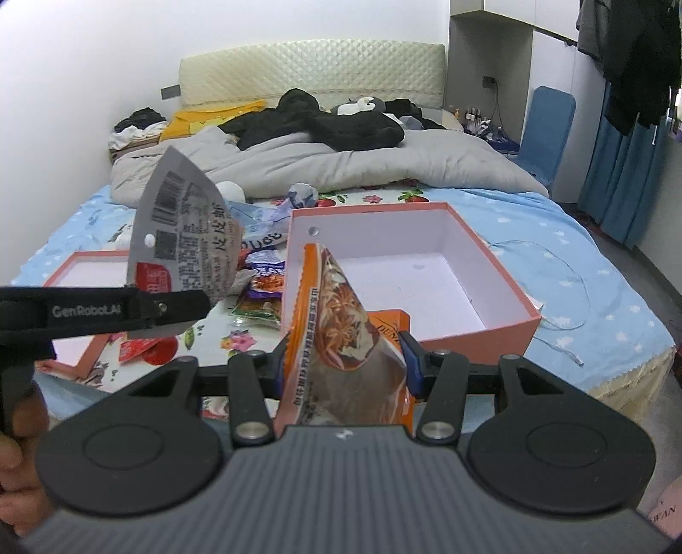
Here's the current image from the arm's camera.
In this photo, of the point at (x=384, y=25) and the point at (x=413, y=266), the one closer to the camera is the point at (x=413, y=266).
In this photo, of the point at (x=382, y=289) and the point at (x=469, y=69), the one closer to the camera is the point at (x=382, y=289).
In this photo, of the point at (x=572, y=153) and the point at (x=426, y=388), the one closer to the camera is the point at (x=426, y=388).
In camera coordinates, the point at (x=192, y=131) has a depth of 5.3 ft.
